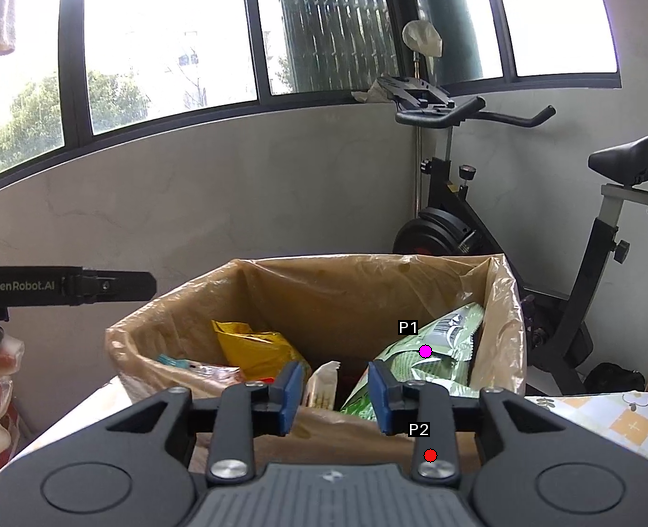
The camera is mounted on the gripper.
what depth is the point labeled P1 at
228 millimetres.

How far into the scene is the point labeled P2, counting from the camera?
59 millimetres.

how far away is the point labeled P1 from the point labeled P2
177 millimetres.

